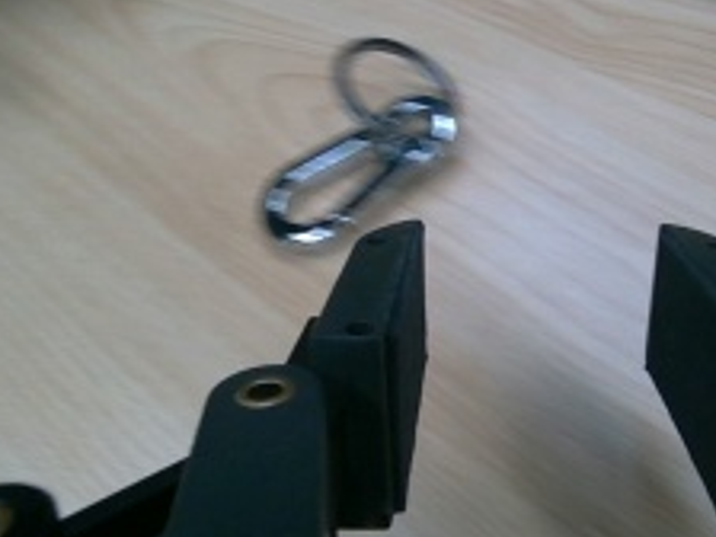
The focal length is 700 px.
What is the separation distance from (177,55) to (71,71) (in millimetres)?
33

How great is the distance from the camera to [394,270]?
8.8cm

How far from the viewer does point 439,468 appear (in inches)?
4.79

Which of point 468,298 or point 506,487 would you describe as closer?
point 506,487

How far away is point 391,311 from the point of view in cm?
8.0

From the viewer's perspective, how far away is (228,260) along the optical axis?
161 mm

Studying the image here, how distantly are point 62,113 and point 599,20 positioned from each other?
148mm

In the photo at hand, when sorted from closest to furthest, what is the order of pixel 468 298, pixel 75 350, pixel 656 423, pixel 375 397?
pixel 375 397
pixel 656 423
pixel 468 298
pixel 75 350

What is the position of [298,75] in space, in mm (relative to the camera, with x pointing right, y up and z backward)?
(-15, 51, -188)

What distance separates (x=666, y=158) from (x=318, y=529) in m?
0.117

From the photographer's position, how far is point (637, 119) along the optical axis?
147 mm

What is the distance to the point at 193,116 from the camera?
191mm

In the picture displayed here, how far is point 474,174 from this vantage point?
0.502 feet

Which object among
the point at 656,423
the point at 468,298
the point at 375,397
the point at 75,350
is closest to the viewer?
the point at 375,397

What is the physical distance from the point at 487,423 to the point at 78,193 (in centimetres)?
12.2

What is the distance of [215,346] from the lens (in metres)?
0.150

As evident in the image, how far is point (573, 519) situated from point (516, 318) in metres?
0.039

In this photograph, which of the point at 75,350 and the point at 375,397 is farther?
the point at 75,350

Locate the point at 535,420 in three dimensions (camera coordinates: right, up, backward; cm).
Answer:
(3.2, -2.7, -12.0)

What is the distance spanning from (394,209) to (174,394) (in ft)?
0.193

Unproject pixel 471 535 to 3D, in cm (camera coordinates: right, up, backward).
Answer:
(1.9, -4.4, -11.4)

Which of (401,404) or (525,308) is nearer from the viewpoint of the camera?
(401,404)

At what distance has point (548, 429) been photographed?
0.119 m
